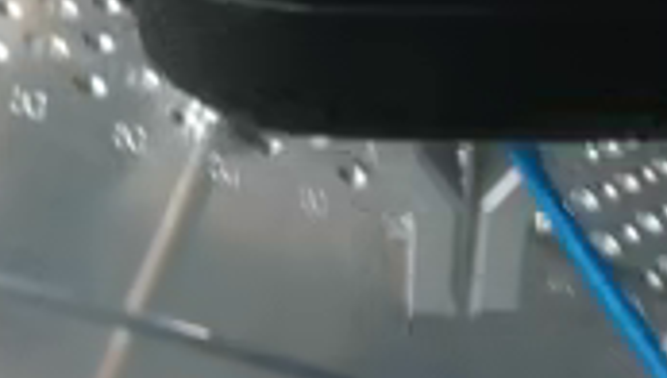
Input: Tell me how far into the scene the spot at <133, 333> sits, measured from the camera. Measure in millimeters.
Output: The camera is 186 millimeters from the spot at <133, 333>.
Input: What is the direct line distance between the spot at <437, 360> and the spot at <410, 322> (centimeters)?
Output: About 1.0 centimeters.
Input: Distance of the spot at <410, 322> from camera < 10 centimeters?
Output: No
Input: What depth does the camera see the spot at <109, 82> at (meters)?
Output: Close to 0.249 meters.
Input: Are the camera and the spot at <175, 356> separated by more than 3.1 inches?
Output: Yes
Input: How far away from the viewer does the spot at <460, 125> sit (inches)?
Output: About 3.9 inches from the camera.
